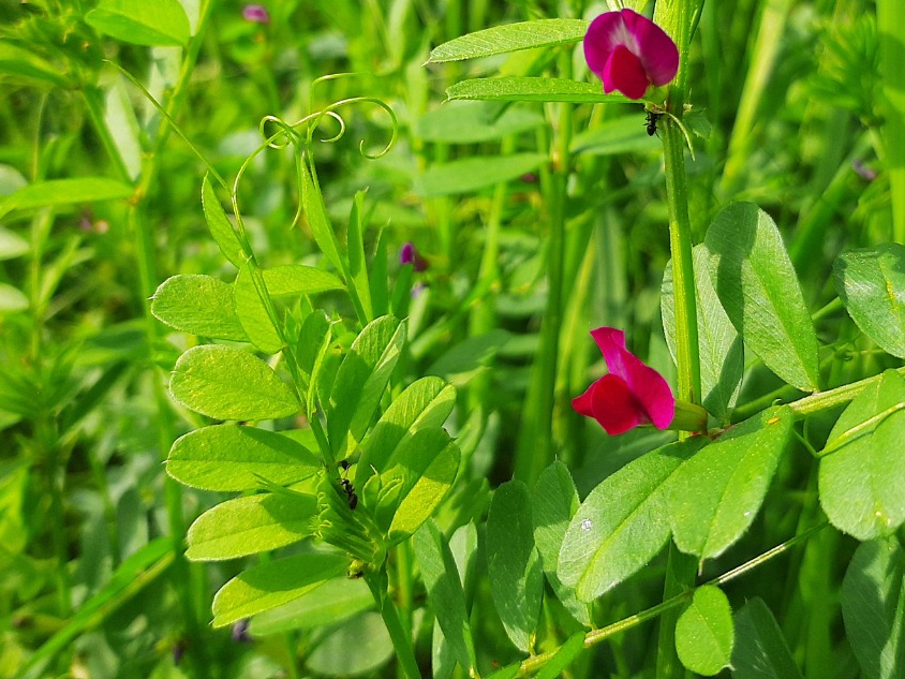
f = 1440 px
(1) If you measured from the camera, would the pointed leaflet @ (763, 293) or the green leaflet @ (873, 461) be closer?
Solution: The green leaflet.
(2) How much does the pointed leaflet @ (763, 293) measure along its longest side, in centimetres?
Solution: Roughly 2.6 centimetres.
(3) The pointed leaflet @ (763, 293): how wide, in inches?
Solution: Roughly 0.4 inches.
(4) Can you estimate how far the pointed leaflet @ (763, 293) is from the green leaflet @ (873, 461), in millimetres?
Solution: Roughly 32 millimetres.
